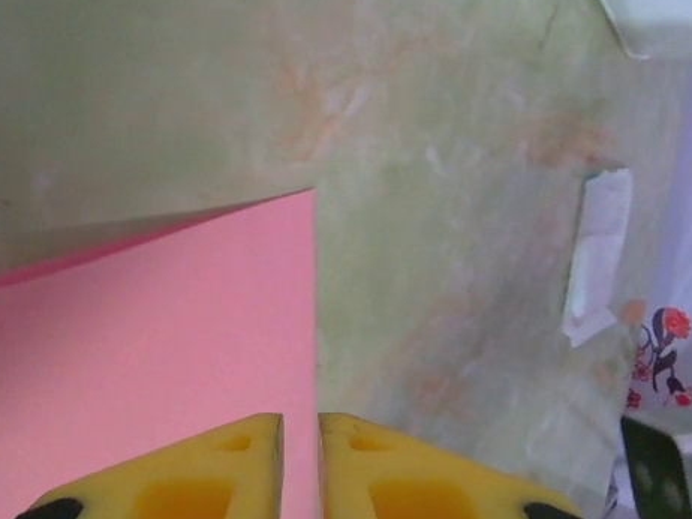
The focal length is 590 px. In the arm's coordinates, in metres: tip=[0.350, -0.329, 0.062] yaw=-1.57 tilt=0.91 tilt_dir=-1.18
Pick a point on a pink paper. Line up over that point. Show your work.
Pink paper: at (69, 366)
Going straight down, the gripper lands at: (134, 329)
Offset right in the image ≈ -0.014 m
Offset up in the image ≈ -0.003 m
Image right, in the arm's axes = (cos(yaw), sin(yaw)) = (cos(-1.57), sin(-1.57)) = (0.001, -1.000)
Image up, in the arm's axes = (-sin(yaw), cos(yaw)) = (1.000, 0.001)
Move = offset right · image right + offset up · image up = -0.014 · (0.001, -1.000) + (-0.003) · (1.000, 0.001) = (-0.003, 0.014) m
Goal = tip + move = (0.350, -0.329) + (-0.003, 0.014) = (0.347, -0.315) m
Distance to move = √((-0.003)² + 0.014²) = 0.014 m
Already lined up (within 0.02 m)? 0.014 < 0.02, so yes
